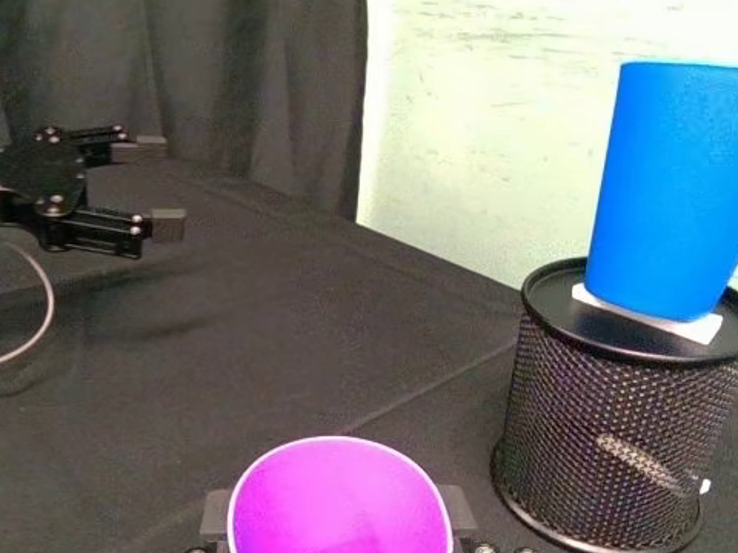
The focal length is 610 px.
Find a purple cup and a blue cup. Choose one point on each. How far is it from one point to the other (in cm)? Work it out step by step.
Purple cup: at (335, 552), depth ≈ 17.1 cm
Blue cup: at (683, 192), depth ≈ 19.4 cm
Offset in the image plane ≈ 15.6 cm
Depth offset = 19.4 - 17.1 = 2.3 cm
Total distance = √(offset in the image plane² + depth offset²) = √(15.6² + 2.3²) = 15.8 cm
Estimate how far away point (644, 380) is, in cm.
20.4
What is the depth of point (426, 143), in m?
0.870
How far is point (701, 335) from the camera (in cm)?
21.1
